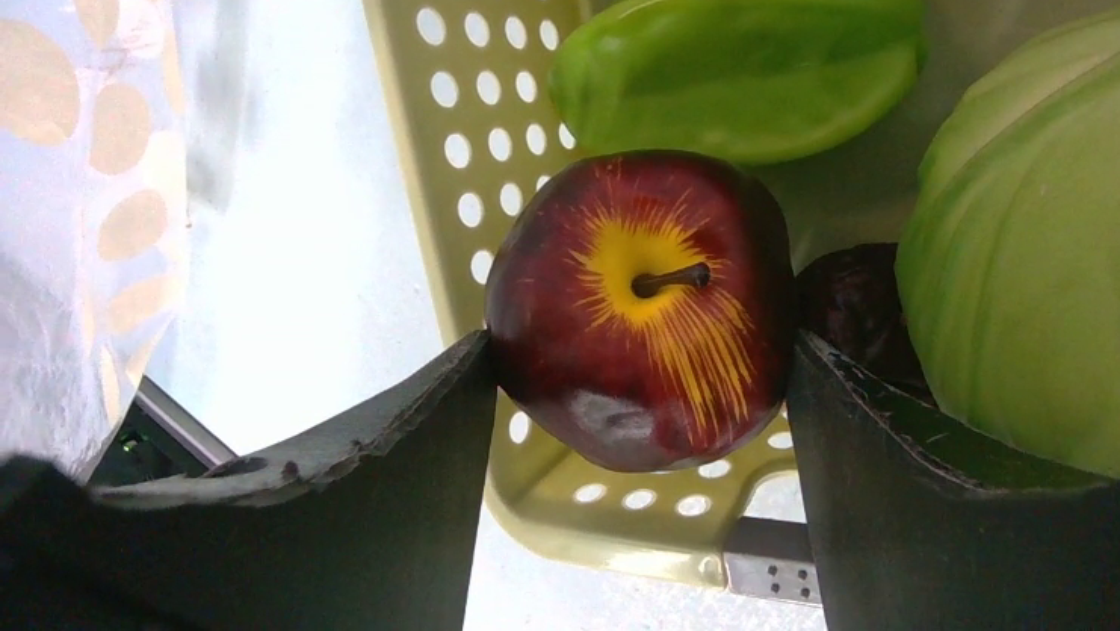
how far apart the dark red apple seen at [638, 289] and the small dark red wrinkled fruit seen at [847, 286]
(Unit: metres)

Roughly 0.060 metres.

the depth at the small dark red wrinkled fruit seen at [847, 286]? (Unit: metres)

Roughly 0.161 metres.

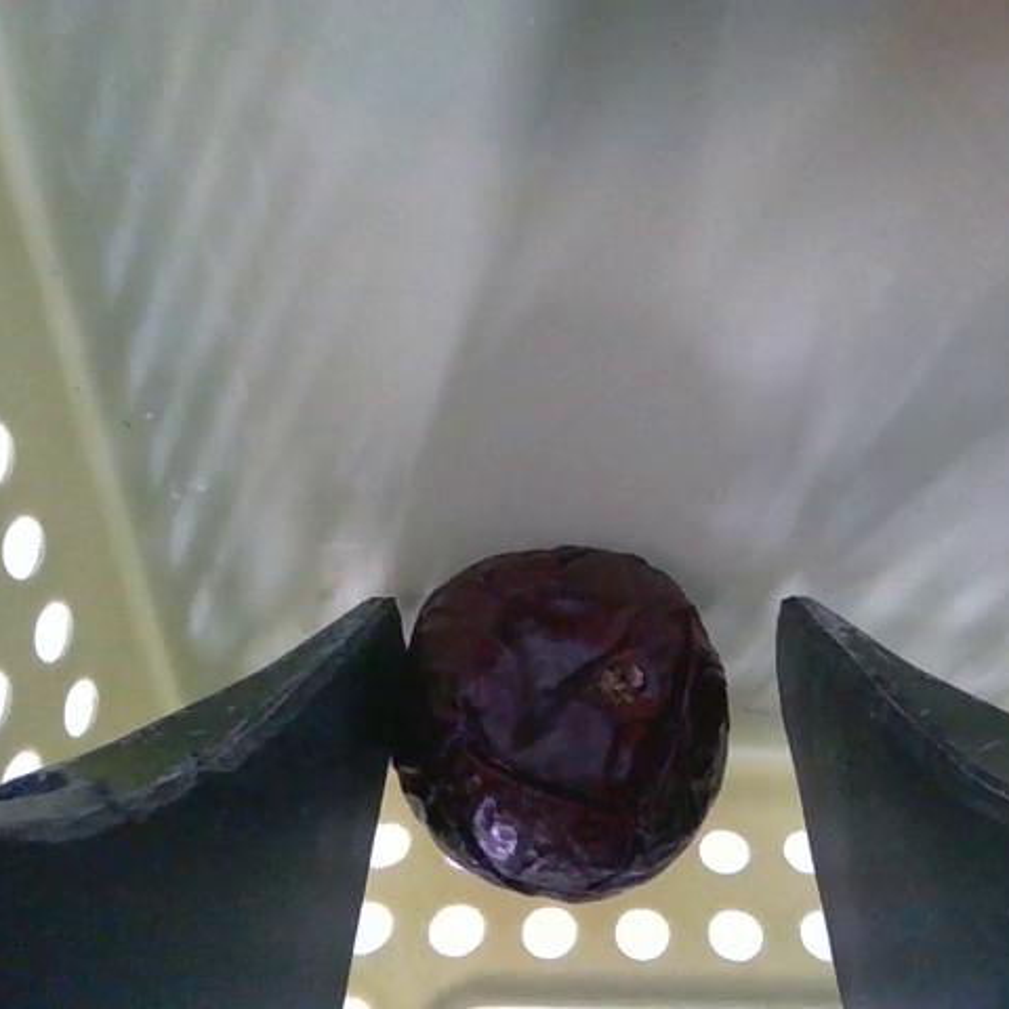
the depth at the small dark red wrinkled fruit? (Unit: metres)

Roughly 0.121 metres.

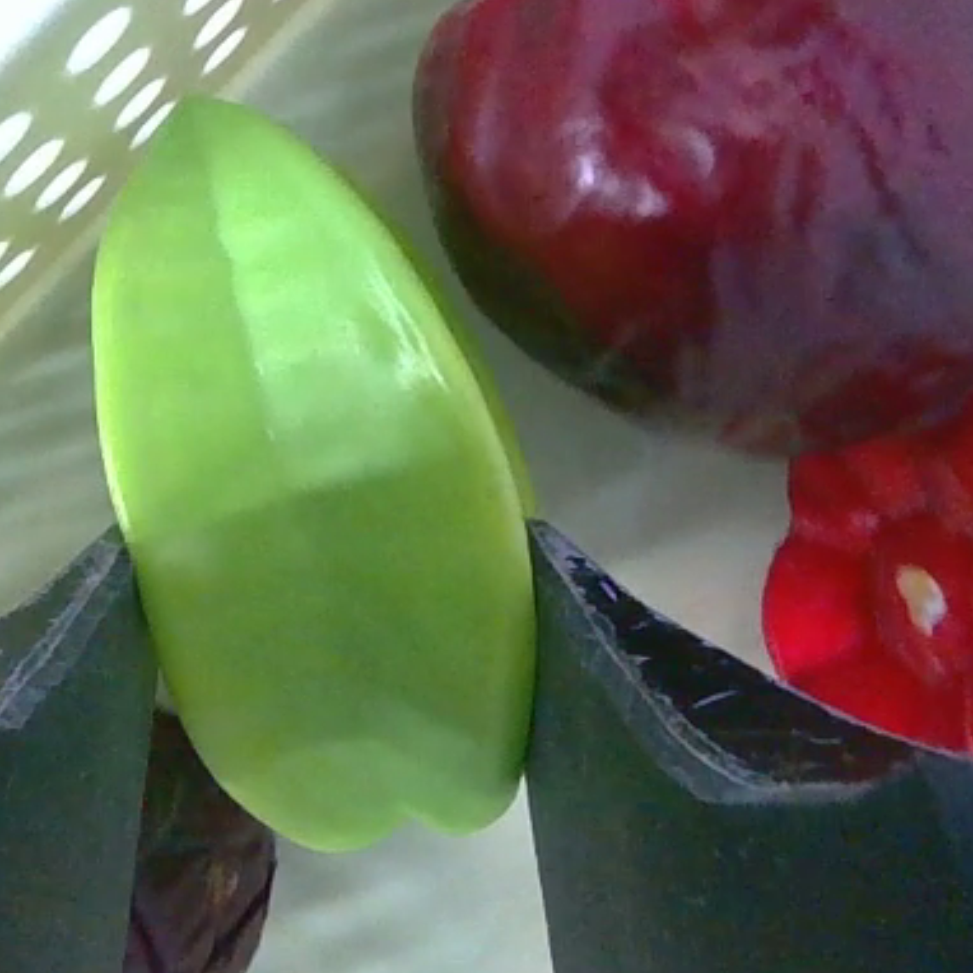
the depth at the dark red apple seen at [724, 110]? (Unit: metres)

Roughly 0.119 metres.

